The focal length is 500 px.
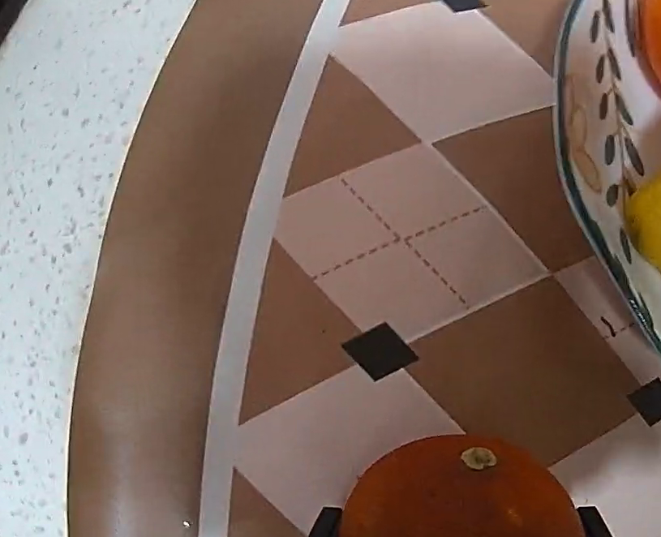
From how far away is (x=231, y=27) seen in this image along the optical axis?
0.480ft

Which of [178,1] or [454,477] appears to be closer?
[454,477]

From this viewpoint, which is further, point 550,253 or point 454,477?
point 550,253

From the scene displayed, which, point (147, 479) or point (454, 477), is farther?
point (147, 479)

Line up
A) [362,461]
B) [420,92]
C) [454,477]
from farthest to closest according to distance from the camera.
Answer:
1. [420,92]
2. [362,461]
3. [454,477]

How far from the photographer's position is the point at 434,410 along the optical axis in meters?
0.122

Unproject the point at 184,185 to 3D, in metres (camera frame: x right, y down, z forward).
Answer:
(-0.042, -0.025, 0.136)

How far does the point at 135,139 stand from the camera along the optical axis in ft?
0.458

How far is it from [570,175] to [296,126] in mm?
75

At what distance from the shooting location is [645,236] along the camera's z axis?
4.10 inches

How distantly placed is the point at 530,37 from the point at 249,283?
0.118 metres

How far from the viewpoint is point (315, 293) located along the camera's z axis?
0.422 feet

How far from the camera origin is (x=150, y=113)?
0.141 metres

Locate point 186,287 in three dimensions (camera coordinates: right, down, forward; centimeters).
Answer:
(-3.9, 0.4, 13.0)

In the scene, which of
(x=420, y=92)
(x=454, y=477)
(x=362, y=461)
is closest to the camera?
(x=454, y=477)

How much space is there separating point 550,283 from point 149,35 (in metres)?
0.151

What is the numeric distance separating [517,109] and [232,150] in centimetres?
8.3

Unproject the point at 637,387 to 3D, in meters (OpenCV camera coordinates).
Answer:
(0.088, 0.032, 0.121)

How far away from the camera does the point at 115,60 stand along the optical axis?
147 millimetres

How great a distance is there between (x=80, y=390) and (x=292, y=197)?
0.259 ft

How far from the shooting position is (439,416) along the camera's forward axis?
12.1 centimetres

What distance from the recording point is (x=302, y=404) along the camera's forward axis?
12.3 cm

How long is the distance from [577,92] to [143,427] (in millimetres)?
143
